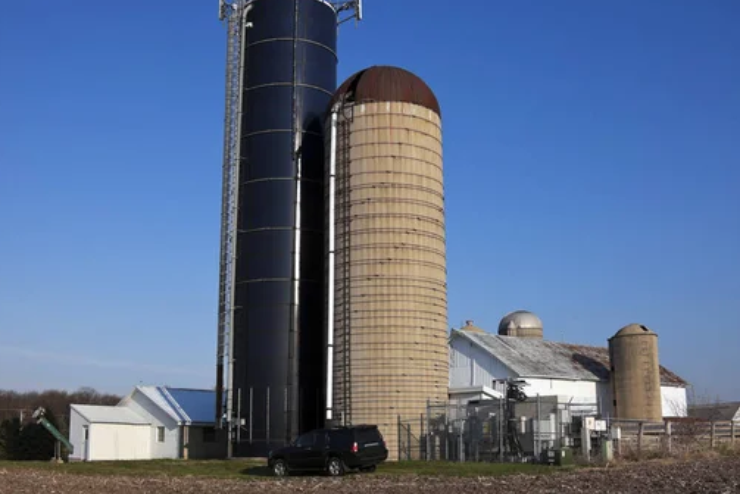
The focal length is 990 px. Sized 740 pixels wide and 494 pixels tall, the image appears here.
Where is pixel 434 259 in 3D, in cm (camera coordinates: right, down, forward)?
(295, 57, 4498)

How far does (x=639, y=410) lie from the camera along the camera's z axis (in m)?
61.5

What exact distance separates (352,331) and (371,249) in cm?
374

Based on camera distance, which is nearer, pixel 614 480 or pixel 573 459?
pixel 614 480

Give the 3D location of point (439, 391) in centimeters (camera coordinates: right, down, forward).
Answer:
(306, 642, 4390)

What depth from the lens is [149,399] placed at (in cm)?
5481

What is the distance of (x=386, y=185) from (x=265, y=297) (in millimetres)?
7956

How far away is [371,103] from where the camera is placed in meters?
45.2

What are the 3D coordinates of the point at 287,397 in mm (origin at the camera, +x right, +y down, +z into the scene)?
(-3803, 6957, 45734)

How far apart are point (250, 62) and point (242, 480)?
78.0ft

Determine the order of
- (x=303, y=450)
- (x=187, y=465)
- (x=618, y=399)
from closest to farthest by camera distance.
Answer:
(x=303, y=450)
(x=187, y=465)
(x=618, y=399)

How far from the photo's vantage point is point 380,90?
45.4 metres

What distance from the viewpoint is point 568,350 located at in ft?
224

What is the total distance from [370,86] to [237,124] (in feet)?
24.9

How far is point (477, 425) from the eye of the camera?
41.8m

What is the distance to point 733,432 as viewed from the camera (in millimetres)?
42334

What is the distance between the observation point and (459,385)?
6106 centimetres

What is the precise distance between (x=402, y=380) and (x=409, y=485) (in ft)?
49.8

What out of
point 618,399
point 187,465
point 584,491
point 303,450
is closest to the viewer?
point 584,491

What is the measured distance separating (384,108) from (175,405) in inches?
845

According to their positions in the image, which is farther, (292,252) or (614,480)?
(292,252)

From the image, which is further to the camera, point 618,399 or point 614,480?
point 618,399

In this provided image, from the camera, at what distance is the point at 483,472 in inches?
1317
